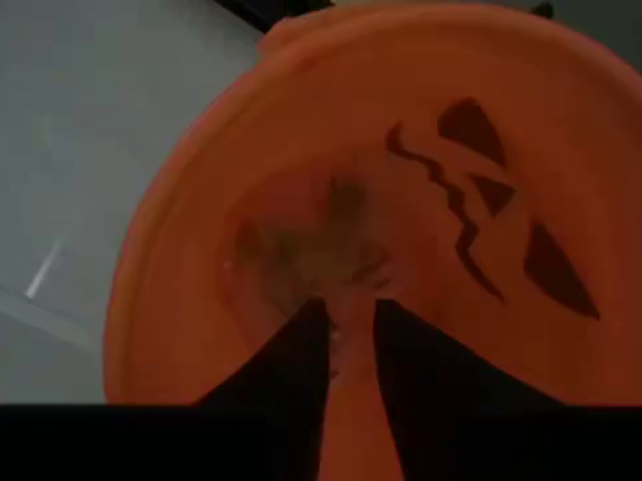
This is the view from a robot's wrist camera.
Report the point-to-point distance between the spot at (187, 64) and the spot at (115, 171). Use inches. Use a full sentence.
Taking depth into account, the spot at (187, 64) and the spot at (115, 171) are 2.2 inches apart.
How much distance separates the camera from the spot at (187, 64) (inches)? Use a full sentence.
Along the camera's viewing axis, the spot at (187, 64) is 7.2 inches out.
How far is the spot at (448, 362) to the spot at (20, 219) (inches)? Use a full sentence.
The real-world distance between the spot at (448, 362) and the spot at (20, 219) is approximately 7.1 inches.
